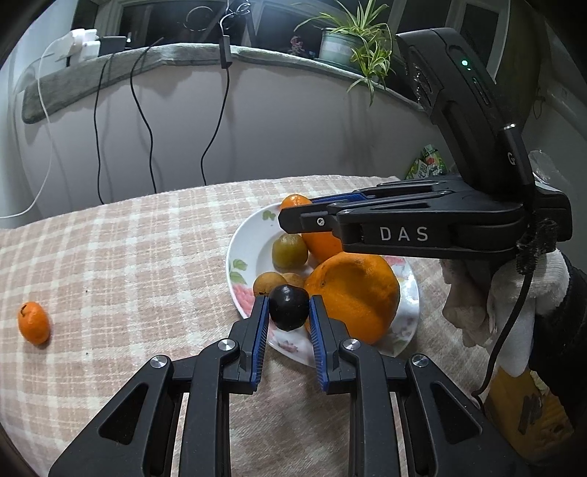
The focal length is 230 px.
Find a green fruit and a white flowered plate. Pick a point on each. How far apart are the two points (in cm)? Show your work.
Green fruit: pixel (288, 250), depth ≈ 19.3 cm
White flowered plate: pixel (249, 247), depth ≈ 19.2 cm
Difference in the image plane ≈ 3.3 cm
Depth difference = 19.3 − 19.2 = 0.1 cm
Total distance = √(difference in the image plane² + depth difference²) = √(3.3² + 0.1²) = 3.3 cm
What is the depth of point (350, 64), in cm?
41.2
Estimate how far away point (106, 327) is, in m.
0.129
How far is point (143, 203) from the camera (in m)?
0.231
